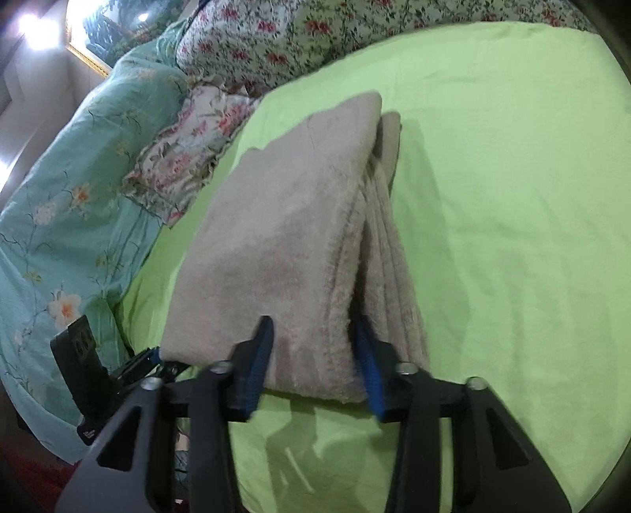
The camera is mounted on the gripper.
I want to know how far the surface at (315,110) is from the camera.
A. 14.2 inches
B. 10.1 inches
A.
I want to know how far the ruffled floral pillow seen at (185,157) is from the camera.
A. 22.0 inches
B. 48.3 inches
A.
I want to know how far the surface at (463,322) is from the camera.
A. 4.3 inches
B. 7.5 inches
A.
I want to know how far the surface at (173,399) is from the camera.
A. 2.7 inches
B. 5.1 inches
A.
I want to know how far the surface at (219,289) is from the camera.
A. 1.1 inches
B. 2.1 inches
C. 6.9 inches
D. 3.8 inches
C.
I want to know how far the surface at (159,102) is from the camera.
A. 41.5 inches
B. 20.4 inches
B.
